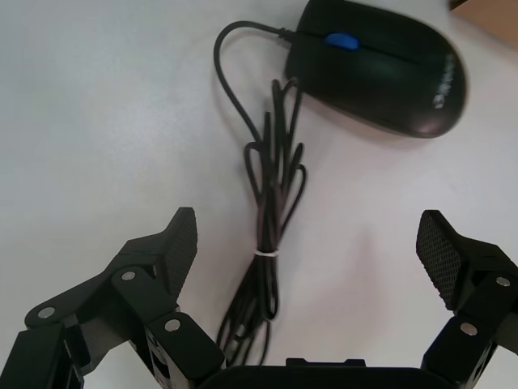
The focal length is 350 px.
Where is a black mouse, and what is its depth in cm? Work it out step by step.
Location: (372, 61)
Edges: (296, 32), (466, 100)
Size in pixels = sqrt((466 - 296)^2 + (100 - 32)^2) = 183 px
Real size ≈ 9.9 cm
Depth = focal length * real size / size in pixels = 350 * 9.9 / 183 = 18.9 cm
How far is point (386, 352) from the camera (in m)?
0.22
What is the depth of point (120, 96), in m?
0.18
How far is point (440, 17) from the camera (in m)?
0.23
